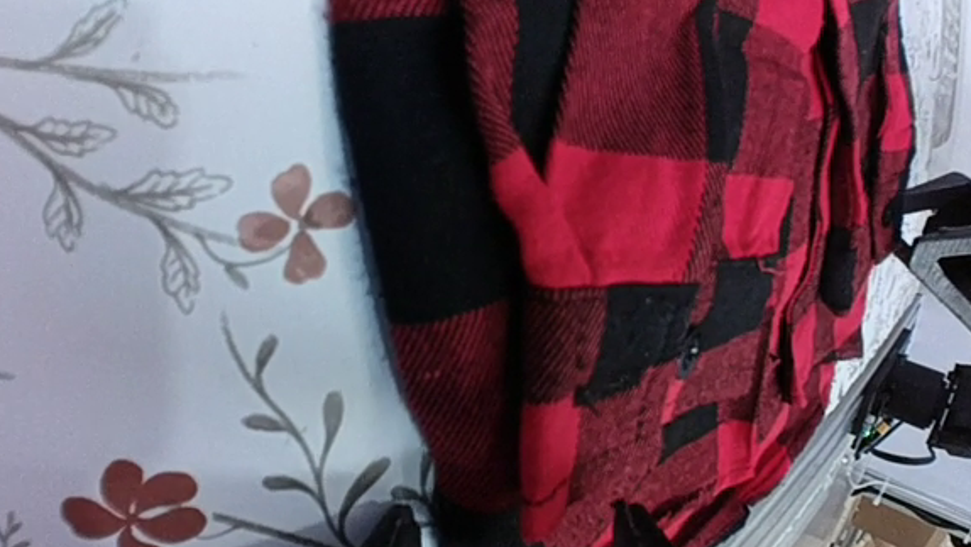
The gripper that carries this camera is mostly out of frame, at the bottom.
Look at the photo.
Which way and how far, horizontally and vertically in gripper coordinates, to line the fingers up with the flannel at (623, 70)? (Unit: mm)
Right: 16 millimetres and up: 73 millimetres

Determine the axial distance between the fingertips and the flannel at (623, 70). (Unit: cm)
2.6 centimetres

